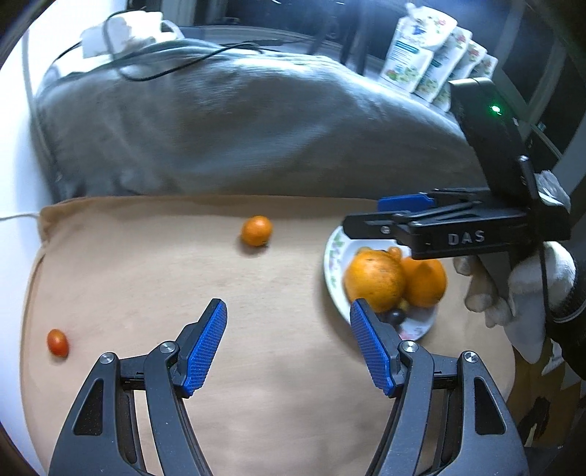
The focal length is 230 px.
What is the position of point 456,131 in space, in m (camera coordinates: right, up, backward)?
(0.268, 0.177, -0.250)

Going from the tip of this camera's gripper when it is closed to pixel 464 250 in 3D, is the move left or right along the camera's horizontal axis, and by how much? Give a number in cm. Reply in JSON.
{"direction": "right", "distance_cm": 9.4}

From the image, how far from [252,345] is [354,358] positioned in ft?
0.37

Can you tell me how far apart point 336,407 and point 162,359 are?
20.1cm

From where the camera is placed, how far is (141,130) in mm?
185

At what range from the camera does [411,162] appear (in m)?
0.29

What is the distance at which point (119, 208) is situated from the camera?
25.1 centimetres

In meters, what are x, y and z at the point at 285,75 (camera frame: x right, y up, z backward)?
(-0.002, 0.170, -0.181)

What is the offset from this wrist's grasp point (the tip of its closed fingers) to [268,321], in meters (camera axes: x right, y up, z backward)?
(-0.020, -0.048, -0.098)

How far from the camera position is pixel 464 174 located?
314 millimetres

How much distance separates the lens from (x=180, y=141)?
0.20 metres

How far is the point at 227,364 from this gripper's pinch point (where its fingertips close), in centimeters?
12.0

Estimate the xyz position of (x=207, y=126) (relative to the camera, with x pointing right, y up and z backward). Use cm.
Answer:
(-8.3, 12.2, -20.1)

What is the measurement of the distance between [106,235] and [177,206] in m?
0.11

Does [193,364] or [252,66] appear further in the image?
[252,66]

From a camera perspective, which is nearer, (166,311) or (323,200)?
(166,311)

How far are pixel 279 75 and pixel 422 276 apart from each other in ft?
0.88

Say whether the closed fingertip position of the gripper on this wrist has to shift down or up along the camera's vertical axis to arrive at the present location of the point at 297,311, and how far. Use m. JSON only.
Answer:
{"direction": "down", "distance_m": 0.040}

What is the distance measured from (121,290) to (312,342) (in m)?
0.22

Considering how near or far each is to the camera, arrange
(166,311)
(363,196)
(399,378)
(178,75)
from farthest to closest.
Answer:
(363,196) > (166,311) > (178,75) > (399,378)

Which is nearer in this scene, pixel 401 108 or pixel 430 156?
pixel 401 108

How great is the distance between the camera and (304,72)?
0.18 m

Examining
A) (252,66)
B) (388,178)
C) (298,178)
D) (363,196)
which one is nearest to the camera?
(252,66)

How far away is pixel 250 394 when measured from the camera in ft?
0.59

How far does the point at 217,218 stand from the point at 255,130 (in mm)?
124

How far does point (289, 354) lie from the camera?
0.21 m

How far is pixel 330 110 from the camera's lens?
0.689 ft
